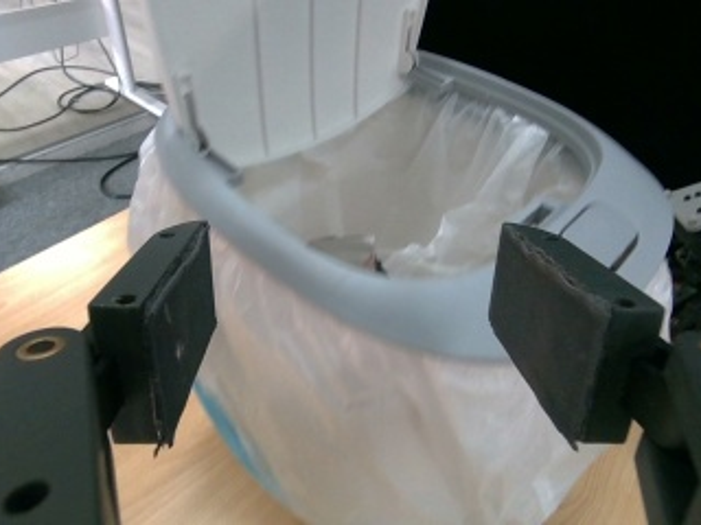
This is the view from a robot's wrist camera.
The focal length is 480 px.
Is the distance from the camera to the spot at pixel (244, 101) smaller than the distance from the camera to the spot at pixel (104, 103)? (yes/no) yes
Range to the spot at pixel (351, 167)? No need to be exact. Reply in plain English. About 0.32 metres.
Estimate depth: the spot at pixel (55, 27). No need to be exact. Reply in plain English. It's about 1.62 metres away.
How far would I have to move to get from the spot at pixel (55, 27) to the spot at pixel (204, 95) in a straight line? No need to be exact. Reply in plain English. About 1.90 metres.
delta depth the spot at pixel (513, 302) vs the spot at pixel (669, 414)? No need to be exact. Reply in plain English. That's about 0.03 metres.
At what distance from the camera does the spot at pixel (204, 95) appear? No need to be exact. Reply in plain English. Depth: 0.19 metres.
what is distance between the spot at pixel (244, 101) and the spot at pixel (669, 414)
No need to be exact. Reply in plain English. Looks like 0.19 metres.
